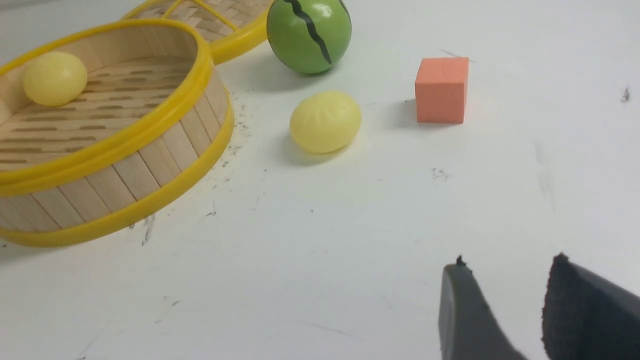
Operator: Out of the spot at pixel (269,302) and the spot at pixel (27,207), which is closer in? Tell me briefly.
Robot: Looks like the spot at pixel (269,302).
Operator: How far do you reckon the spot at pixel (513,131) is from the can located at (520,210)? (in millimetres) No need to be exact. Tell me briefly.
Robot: I don't see a can.
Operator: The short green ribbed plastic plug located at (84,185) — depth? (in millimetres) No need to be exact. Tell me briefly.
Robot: The camera can't see the short green ribbed plastic plug from here.
